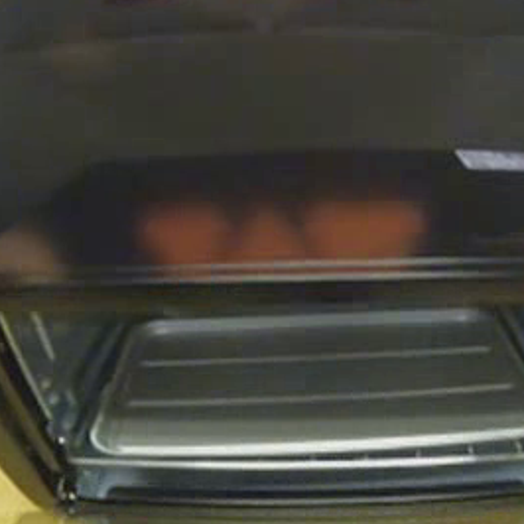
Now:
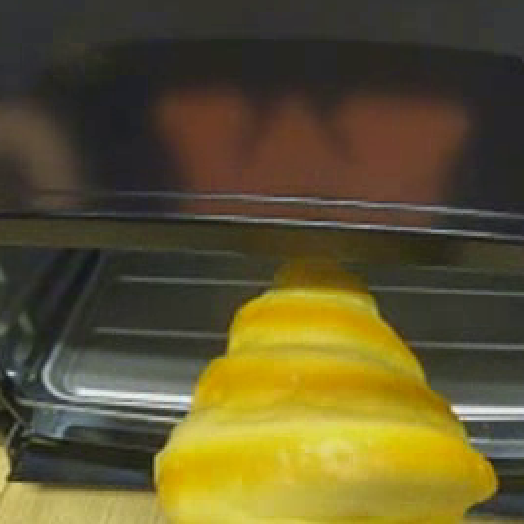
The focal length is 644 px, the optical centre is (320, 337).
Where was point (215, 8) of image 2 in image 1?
[184, 130]
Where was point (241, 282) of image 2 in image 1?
[246, 359]
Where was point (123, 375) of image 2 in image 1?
[157, 436]
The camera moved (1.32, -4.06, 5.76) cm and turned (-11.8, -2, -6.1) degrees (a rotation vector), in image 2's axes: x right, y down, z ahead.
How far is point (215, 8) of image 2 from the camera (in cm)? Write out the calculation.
In image 1: (184, 130)
Lens distortion: too large to triangulate
Depth by eye ≈ 64.9 cm
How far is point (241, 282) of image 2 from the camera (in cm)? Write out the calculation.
In image 1: (246, 359)
Lens distortion: too large to triangulate
Depth by eye ≈ 35.6 cm
